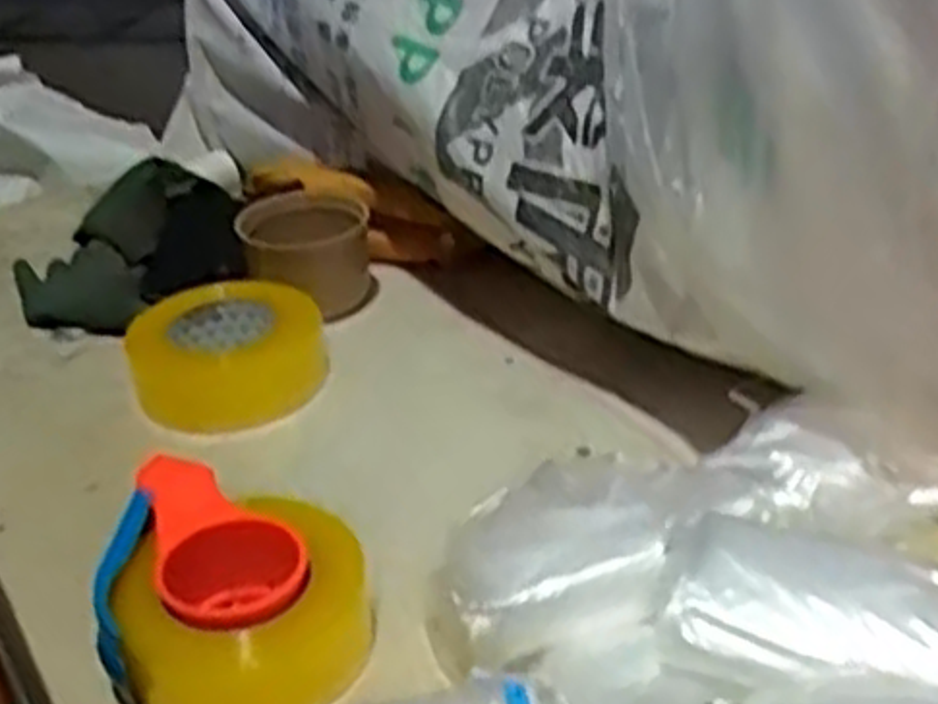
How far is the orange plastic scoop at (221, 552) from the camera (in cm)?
66.9
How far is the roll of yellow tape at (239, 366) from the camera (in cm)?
91.0
